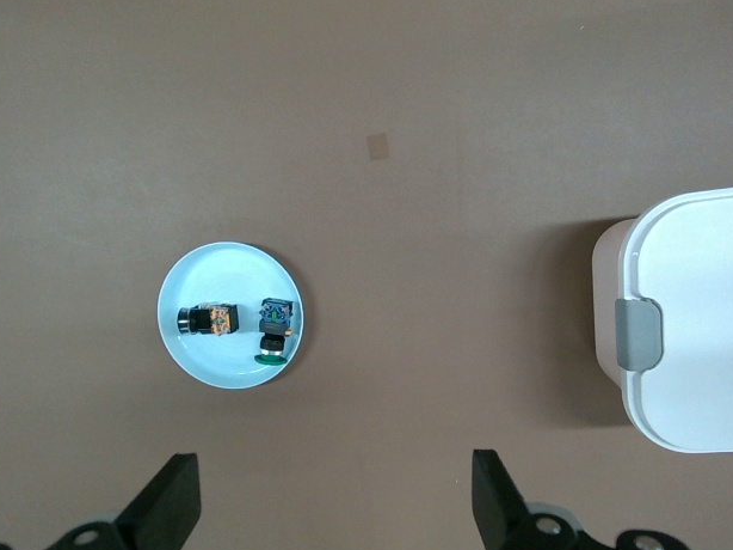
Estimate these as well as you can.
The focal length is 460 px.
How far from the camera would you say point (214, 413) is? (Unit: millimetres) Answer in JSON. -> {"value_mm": 604}
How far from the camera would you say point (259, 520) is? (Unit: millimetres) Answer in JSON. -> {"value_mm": 614}
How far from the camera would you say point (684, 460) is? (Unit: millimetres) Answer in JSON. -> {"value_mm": 560}
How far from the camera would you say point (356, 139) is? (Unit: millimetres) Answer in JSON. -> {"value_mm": 554}
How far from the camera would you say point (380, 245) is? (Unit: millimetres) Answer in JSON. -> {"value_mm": 565}
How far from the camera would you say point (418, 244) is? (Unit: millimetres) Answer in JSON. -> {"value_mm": 561}
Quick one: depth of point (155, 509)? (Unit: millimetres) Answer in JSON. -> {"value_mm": 118}
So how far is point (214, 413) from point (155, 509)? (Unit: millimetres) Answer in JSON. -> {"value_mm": 521}
